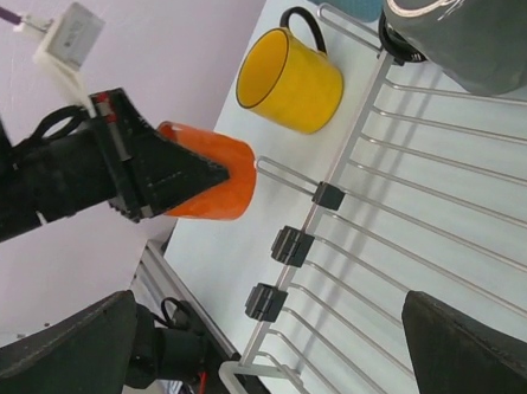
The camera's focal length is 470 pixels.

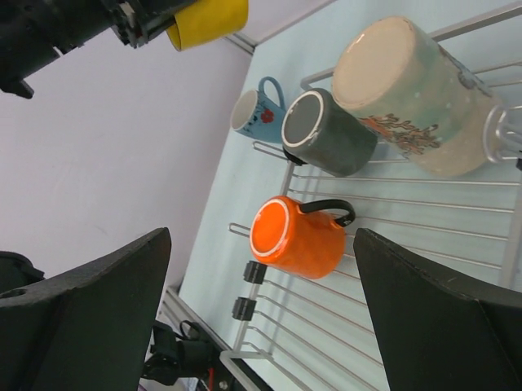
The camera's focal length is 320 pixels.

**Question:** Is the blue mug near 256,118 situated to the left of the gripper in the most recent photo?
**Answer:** Yes

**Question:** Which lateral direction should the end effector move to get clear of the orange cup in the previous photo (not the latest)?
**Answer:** Right

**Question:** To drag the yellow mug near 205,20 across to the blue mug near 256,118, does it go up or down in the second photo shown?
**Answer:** Down

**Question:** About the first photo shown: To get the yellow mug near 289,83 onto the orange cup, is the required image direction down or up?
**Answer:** Down

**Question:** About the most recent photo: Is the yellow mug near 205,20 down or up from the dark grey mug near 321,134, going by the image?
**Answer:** Up

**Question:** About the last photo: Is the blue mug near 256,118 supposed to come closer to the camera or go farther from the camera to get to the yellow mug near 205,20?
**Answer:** Closer

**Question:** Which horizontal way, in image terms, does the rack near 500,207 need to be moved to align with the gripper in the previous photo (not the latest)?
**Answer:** Left

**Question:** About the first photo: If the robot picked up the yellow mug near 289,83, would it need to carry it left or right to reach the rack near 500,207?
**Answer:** Right

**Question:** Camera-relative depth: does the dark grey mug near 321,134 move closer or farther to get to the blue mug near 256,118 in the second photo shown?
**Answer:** Farther

